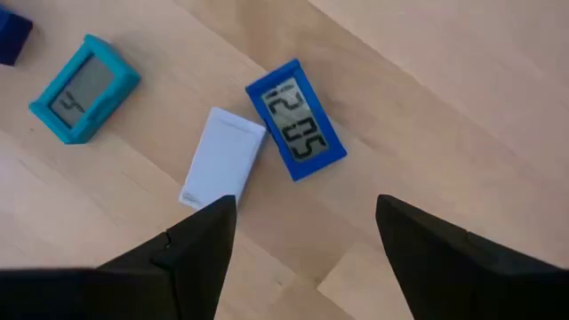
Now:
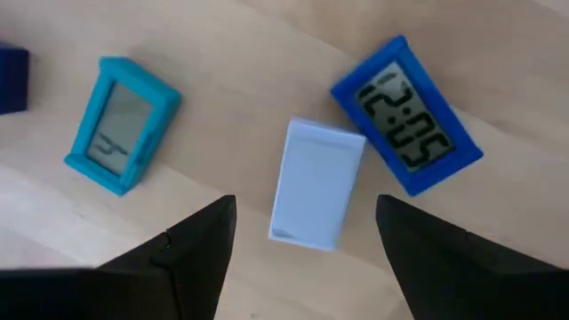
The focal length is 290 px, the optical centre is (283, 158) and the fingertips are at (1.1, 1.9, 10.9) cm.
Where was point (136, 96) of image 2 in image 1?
[104, 68]
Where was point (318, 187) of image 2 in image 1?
[224, 161]
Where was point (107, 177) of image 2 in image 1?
[60, 126]
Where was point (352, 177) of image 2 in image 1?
[252, 157]
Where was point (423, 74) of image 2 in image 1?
[311, 89]
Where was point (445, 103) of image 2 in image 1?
[324, 113]
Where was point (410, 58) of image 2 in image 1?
[302, 76]
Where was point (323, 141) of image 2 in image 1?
[233, 125]
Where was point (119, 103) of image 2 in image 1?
[90, 72]
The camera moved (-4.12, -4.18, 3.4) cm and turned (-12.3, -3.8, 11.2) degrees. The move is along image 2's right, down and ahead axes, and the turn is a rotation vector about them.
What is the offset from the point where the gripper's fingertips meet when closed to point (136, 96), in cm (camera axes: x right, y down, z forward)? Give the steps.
Same point in image 1: (104, 68)
Lens distortion: small
With the camera's turn undone = (104, 68) rotated by (12.3, 3.8, -11.2) degrees = (96, 37)
Shift in y = 37 - 96 = -59 px
Pixels from centre = 37 - 158 = -121 px
Depth = (focal length × move down - pixels from centre × move ahead) / shift = (290 × (-4.18) - (-121) × 3.4) / (-59) = (-1212.2 - (-411.4)) / (-59) = -800.8 / (-59) = 13.6 cm
Right of the camera = (x - centre x) × depth / focal length = (136 - 283) × 13.6 / 290 = -6.9 cm
Down from the camera = (y - centre y) × depth / focal length = (96 - 158) × 13.6 / 290 = -2.9 cm
From the fingertips = (right, down, depth) - fingertips = (-6.9, -2.9, 13.6) - (1.1, 1.9, 10.9) = (-8.0, -4.8, 2.7) cm
Between the fingers? no
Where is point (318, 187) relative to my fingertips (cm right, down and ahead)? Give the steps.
Same point in image 1: (224, 161)
Lens distortion: small
With the camera's turn undone = (224, 161) rotated by (12.3, 3.8, -11.2) degrees = (239, 108)
Shift in x = 239 - 318 = -79 px
Pixels from centre = 239 - 283 = -44 px
Depth = (focal length × move right - pixels from centre × move ahead) / shift = (290 × (-4.12) - (-44) × 3.4) / (-79) = (-1194.8 - (-149.6)) / (-79) = -1045.2 / (-79) = 13.2 cm
Right of the camera = (x - centre x) × depth / focal length = (318 - 283) × 13.2 / 290 = 1.6 cm
Down from the camera = (y - centre y) × depth / focal length = (187 - 158) × 13.2 / 290 = 1.3 cm
From the fingertips = (right, down, depth) - fingertips = (1.6, 1.3, 13.2) - (1.1, 1.9, 10.9) = (0.5, -0.6, 2.3) cm
Between the fingers? no
